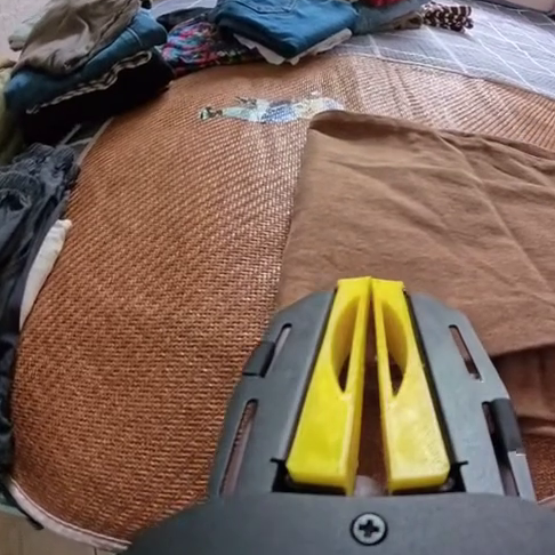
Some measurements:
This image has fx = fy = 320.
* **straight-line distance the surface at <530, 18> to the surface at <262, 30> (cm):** 285
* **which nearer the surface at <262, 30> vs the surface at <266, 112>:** surface at <266, 112>
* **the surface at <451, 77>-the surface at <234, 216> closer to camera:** surface at <234, 216>
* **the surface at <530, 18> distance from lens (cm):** 163
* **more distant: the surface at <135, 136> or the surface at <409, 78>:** surface at <409, 78>
